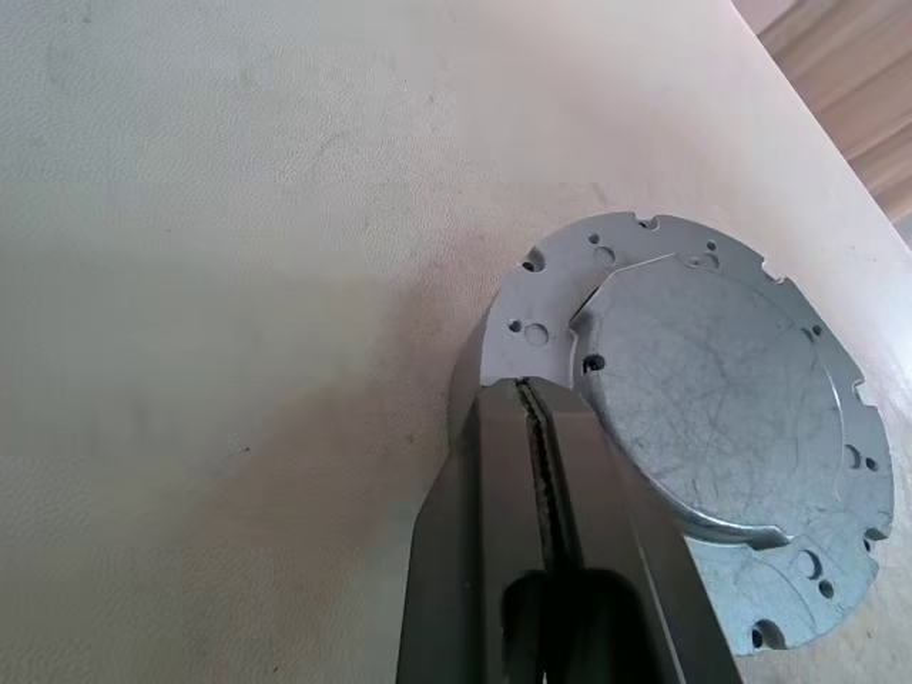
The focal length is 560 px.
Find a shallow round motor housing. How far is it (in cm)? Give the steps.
Pixel: (704, 362)
Edges: (512, 270), (872, 552)
Size in pixels = √((872 − 512)² + (552 − 270)²) = 457 px
True size ≈ 9.2 cm
Depth = focal length × true size ÷ size in pixels = 560 × 9.2 ÷ 457 = 11.3 cm
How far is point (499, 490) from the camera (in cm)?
6.4
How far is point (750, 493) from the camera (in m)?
0.102
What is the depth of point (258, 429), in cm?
10.3
